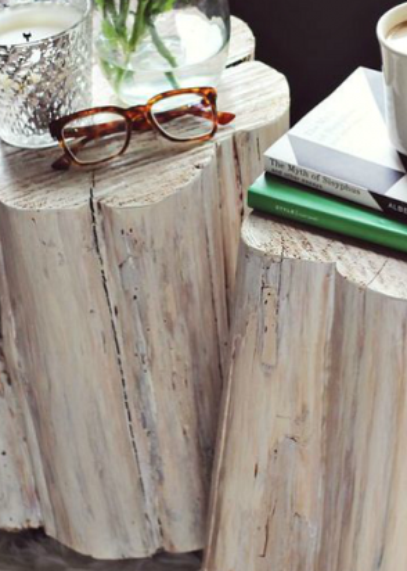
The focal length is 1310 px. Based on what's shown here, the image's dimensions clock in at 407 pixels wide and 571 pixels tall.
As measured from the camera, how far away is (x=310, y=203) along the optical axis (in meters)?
1.10

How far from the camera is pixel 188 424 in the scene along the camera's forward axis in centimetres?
131

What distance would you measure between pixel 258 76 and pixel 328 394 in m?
0.36

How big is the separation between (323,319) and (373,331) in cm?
5

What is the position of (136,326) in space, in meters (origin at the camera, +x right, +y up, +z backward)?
(-0.06, -0.04, -1.24)

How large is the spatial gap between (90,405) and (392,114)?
0.42 m

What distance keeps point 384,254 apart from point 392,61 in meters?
0.16

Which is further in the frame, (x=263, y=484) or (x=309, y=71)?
(x=309, y=71)

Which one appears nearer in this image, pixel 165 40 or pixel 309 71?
pixel 165 40

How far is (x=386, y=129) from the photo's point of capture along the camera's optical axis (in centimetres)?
114

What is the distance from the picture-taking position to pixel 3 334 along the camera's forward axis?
1293mm

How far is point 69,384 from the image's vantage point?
1269 mm

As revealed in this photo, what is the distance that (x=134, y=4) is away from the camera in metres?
1.20

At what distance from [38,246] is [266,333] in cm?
23

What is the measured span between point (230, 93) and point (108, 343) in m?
0.28

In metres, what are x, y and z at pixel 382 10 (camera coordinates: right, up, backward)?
(0.22, 0.34, -1.60)

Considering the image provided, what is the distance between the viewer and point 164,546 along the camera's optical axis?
4.61 ft

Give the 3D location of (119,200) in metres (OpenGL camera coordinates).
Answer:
(-0.07, 0.08, -1.17)

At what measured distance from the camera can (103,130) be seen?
1.21m

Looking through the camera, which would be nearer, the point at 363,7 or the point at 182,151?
the point at 182,151

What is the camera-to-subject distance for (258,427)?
118 cm
